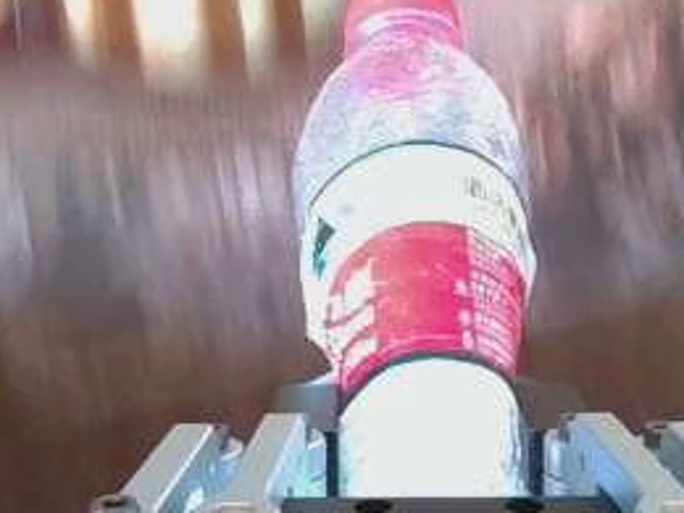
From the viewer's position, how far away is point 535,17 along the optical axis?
61.53 inches

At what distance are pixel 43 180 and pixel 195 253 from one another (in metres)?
0.22

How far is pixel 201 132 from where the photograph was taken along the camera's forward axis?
1.49 m

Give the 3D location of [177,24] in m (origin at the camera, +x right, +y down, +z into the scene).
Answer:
(-0.332, -0.470, 2.076)

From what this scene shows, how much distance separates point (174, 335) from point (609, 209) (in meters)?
0.61

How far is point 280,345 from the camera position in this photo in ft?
4.58

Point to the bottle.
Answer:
(416,214)

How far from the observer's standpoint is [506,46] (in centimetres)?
156.5

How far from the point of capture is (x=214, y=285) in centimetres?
137.0

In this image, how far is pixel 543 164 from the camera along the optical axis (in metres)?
1.39

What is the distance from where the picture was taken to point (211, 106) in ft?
5.07

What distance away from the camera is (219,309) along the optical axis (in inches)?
54.18

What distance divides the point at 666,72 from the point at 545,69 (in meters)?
0.17

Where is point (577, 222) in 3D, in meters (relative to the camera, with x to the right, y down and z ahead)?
(0.321, -0.048, 1.406)
